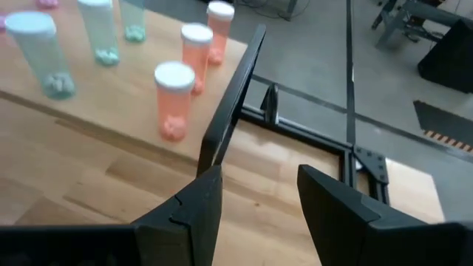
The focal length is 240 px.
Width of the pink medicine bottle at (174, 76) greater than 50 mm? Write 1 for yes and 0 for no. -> 0
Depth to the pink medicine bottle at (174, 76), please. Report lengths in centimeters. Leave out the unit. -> 16.1
